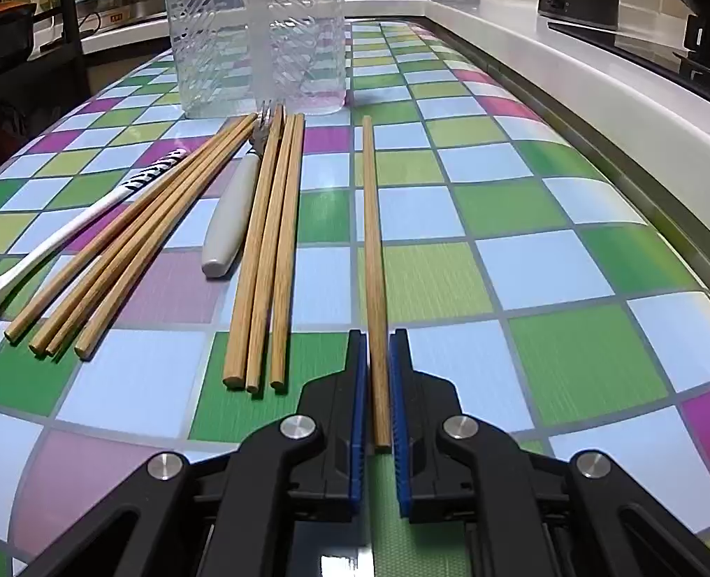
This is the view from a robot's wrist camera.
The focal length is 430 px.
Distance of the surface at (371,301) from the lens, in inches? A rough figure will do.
I'd estimate 6 in.

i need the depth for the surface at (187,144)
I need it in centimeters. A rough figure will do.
It's 28 cm away.

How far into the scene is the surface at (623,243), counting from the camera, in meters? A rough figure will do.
The surface at (623,243) sits about 0.17 m away.

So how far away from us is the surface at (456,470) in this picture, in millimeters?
It's about 70 mm away.

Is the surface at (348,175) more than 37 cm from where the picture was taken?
no

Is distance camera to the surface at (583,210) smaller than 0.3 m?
yes

